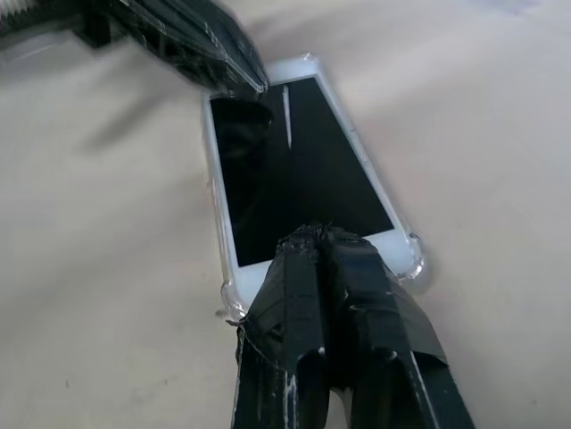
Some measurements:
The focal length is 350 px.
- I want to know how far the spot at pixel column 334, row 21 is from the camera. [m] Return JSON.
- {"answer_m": 0.201}
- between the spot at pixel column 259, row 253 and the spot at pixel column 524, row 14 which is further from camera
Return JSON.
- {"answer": "spot at pixel column 524, row 14"}
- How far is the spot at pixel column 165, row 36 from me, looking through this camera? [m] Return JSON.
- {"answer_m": 0.121}
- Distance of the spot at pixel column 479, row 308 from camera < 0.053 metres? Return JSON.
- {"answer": false}
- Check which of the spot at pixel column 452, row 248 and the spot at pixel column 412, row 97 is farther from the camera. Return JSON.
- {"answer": "spot at pixel column 412, row 97"}
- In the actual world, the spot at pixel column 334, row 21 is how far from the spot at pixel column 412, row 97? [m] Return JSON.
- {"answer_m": 0.074}
